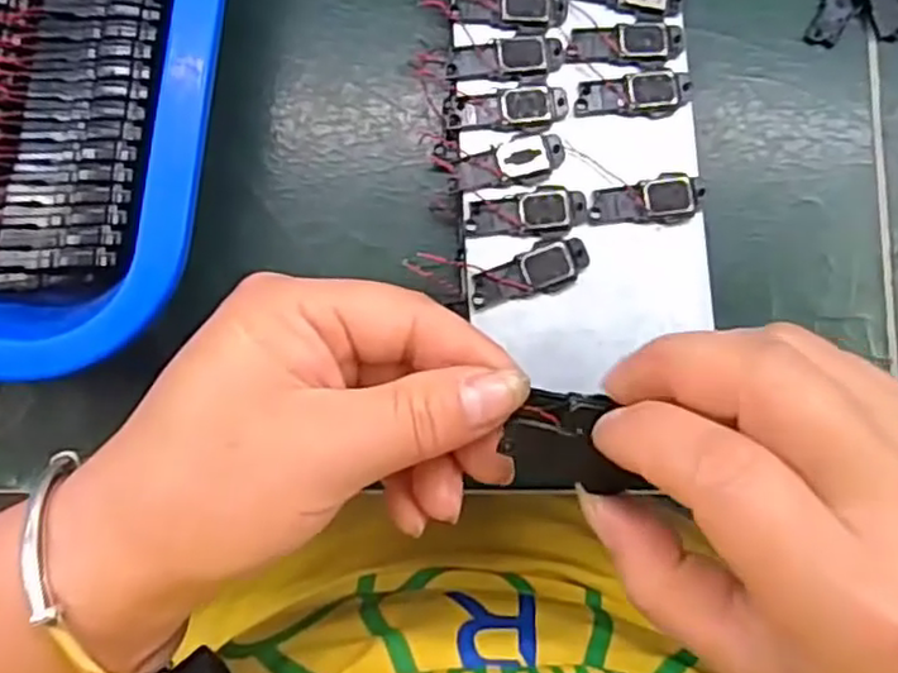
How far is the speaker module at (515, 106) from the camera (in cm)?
26.5
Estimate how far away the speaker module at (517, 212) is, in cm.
25.9
